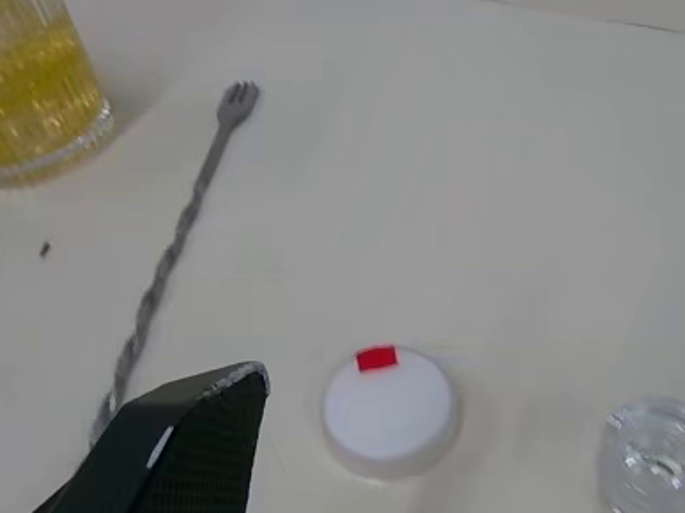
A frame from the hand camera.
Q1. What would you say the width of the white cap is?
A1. 3.9 centimetres

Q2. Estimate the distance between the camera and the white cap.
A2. 19.3 centimetres

